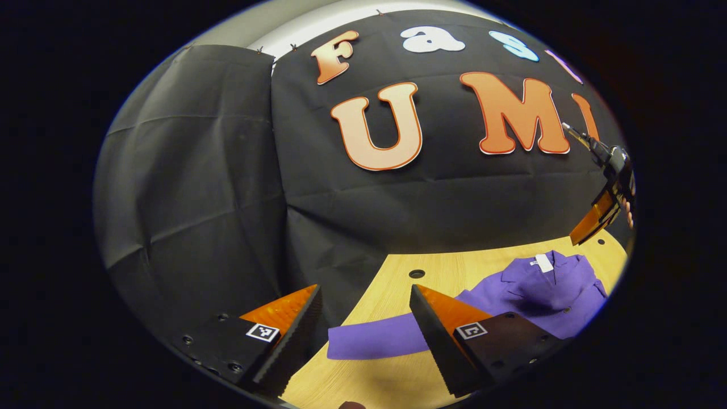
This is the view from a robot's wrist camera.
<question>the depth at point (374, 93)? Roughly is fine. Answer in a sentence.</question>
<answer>The distance from the camera to point (374, 93) comes out to 54 cm.</answer>
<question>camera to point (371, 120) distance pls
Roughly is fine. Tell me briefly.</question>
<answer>The distance between the lens and point (371, 120) is 59 cm.</answer>
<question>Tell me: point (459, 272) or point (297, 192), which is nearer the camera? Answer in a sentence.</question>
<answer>Point (459, 272) and point (297, 192) differ in depth, and the closer of them is point (459, 272).</answer>
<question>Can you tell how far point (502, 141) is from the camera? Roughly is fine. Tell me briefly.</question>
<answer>The range from the camera to point (502, 141) is 41 cm.</answer>
